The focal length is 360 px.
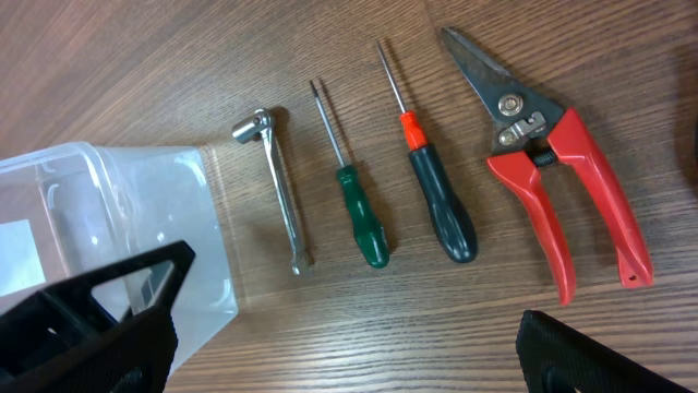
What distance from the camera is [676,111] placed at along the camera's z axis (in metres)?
0.173

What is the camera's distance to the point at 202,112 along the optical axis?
0.984 ft

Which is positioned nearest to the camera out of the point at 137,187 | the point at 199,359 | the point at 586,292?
the point at 586,292

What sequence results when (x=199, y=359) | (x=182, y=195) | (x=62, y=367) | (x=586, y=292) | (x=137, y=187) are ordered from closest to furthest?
(x=62, y=367) → (x=586, y=292) → (x=137, y=187) → (x=182, y=195) → (x=199, y=359)

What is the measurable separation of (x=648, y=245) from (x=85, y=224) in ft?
1.672

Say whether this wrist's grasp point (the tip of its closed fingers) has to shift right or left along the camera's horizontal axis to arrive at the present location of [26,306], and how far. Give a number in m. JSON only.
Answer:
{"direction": "left", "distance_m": 0.158}

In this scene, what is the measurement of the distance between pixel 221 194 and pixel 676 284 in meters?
0.314

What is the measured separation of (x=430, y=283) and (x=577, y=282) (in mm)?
88

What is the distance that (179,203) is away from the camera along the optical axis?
283 mm

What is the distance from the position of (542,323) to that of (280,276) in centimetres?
24.4

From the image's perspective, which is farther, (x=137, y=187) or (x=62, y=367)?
(x=137, y=187)

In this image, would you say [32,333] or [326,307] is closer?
[32,333]

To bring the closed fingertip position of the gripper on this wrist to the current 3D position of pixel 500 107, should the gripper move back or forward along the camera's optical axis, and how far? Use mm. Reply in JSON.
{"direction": "forward", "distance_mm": 100}

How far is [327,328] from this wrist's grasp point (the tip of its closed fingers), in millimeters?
212

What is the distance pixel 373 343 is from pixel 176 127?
25.1 cm

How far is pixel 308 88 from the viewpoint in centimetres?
25.4

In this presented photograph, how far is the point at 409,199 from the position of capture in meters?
0.240

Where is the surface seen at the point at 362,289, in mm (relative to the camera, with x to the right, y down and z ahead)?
(13, 72, 270)

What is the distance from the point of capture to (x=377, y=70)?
0.756 ft

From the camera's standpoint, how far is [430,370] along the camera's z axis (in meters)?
0.261

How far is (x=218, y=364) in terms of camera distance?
14.26 inches

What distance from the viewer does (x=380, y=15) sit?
8.75 inches

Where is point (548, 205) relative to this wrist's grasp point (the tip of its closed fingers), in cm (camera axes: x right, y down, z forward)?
(11.0, -2.9, 9.7)

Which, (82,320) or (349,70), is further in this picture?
(349,70)

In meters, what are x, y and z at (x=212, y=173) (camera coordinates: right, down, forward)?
(-0.117, -0.019, 0.309)

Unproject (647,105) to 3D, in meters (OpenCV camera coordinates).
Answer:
(0.152, -0.045, 0.177)

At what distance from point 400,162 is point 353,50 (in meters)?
0.080
